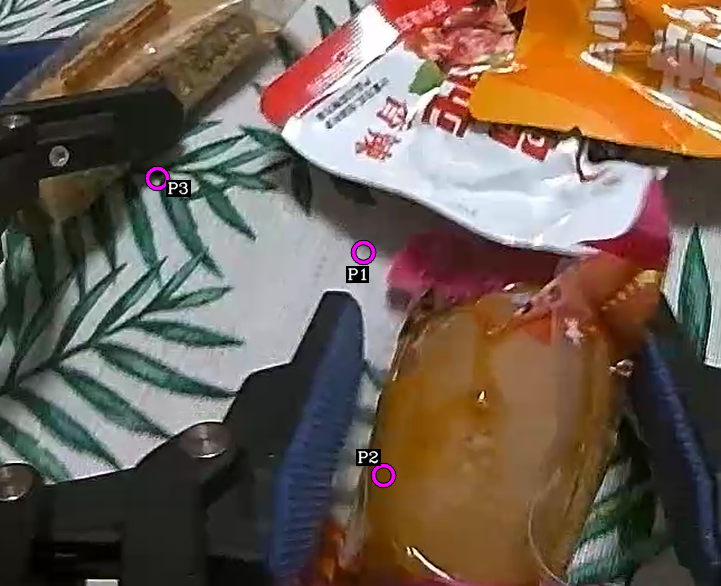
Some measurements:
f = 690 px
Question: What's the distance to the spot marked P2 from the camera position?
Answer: Approximately 10.5 cm

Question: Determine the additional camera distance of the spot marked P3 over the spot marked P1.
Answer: Approximately 2.9 cm

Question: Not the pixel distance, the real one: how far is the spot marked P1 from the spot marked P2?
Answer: Approximately 6.0 cm

